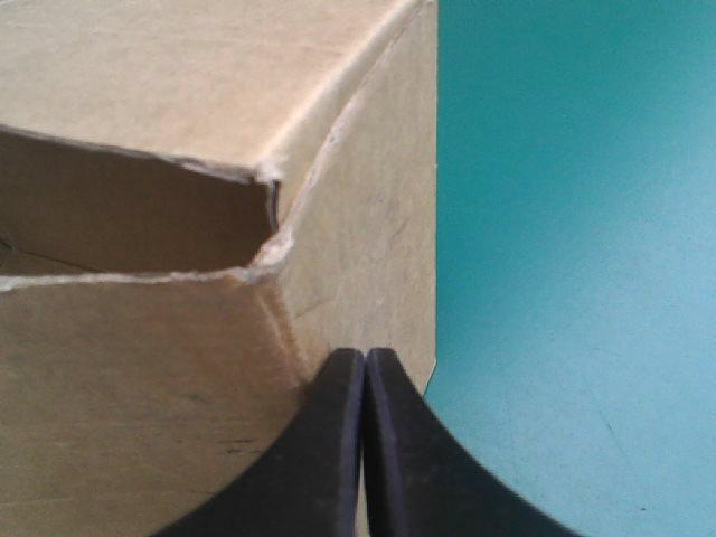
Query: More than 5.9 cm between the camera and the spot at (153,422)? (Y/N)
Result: Y
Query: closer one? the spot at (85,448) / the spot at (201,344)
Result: spot at (201,344)
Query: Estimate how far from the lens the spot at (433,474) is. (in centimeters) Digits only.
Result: 7.3
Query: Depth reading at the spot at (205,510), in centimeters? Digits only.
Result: 6.4
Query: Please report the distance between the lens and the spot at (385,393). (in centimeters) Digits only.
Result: 9.7
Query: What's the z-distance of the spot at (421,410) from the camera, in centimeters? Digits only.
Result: 9.2
